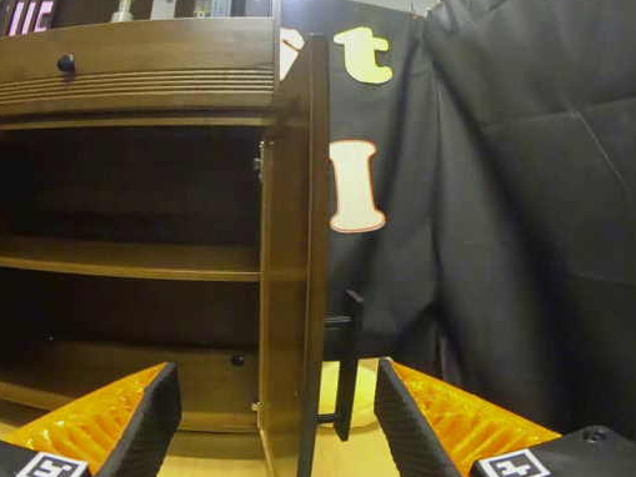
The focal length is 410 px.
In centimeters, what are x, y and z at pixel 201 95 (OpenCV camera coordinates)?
(-14.2, -20.0, 45.1)

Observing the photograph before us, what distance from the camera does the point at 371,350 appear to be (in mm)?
1273

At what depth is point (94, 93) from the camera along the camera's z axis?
427 mm

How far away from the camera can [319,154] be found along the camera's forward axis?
0.742ft

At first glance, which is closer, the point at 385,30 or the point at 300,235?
the point at 300,235

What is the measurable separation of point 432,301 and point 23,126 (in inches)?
47.34

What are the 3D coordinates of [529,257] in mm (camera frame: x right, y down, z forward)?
(494, 62, 849)

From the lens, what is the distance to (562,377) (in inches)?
28.09

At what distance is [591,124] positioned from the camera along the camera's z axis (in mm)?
596

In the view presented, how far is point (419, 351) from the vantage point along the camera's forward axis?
1248 mm

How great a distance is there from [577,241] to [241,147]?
70.3cm

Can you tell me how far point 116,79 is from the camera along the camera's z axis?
1.415 feet

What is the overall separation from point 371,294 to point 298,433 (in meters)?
1.017

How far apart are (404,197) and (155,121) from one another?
931 millimetres

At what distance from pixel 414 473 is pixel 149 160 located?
0.787m

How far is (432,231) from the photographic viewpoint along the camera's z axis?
1.251 metres

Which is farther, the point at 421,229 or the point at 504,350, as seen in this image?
the point at 421,229

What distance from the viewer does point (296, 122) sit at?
271 mm

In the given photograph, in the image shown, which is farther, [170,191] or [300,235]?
[170,191]

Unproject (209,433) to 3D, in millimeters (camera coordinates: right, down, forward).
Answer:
(-196, 436, 674)

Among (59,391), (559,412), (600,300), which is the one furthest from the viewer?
(559,412)

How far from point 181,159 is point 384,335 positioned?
2.939ft

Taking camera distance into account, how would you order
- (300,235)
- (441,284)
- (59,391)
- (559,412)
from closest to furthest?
(300,235) < (59,391) < (559,412) < (441,284)
